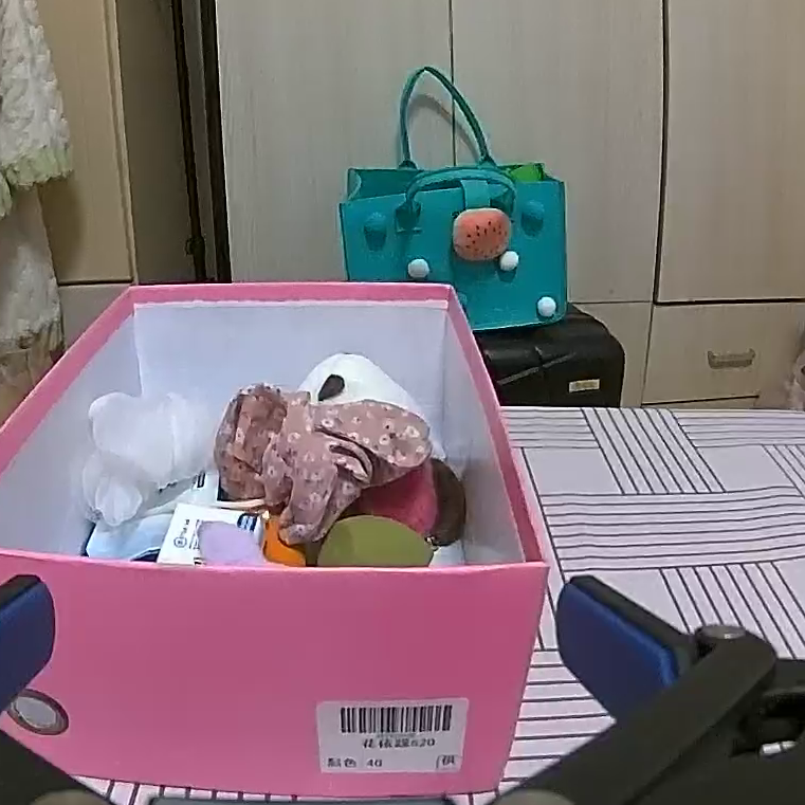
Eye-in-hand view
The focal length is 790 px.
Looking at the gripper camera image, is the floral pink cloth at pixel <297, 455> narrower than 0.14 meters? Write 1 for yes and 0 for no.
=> 1
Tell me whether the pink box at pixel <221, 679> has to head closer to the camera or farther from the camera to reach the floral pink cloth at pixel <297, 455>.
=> Farther
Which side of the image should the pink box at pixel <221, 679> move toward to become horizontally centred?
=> Right
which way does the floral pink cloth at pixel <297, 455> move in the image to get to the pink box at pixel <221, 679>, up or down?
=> Down
